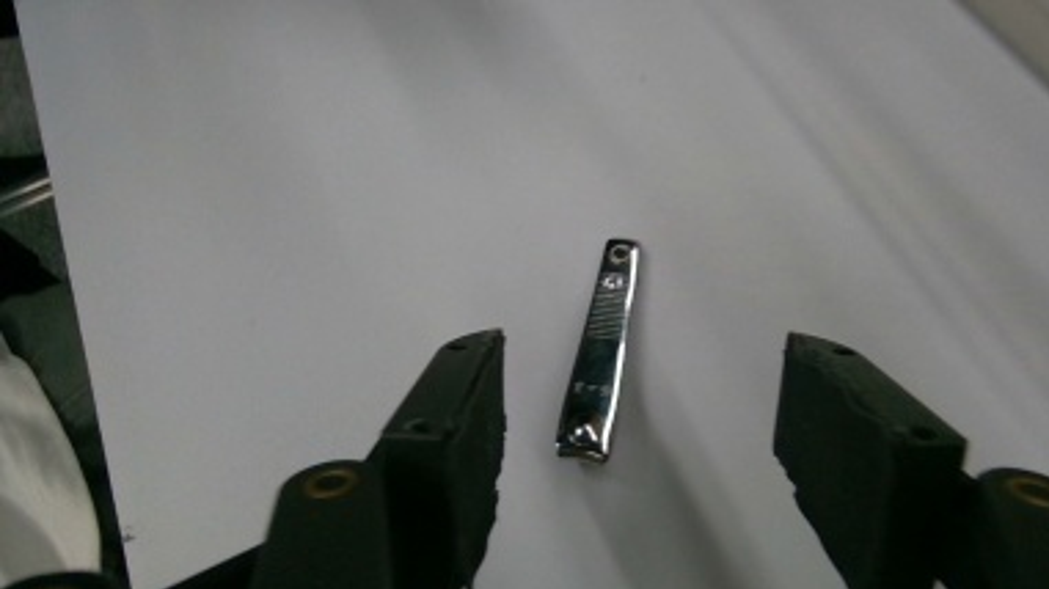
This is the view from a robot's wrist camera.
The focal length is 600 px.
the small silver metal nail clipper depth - 5.6 in
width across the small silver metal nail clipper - 0.4 in
